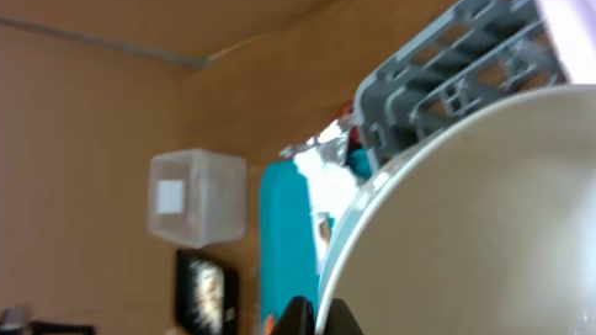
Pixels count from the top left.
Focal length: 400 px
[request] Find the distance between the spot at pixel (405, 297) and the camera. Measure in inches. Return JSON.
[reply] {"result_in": 4.9}
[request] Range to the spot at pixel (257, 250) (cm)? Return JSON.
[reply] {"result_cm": 76.2}
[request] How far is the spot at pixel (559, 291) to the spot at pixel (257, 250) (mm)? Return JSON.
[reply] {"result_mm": 659}
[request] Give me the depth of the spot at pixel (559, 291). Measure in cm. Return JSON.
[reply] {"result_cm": 13.4}
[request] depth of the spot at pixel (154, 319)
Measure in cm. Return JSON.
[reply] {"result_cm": 110.7}
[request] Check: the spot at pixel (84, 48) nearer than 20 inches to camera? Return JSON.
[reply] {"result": false}
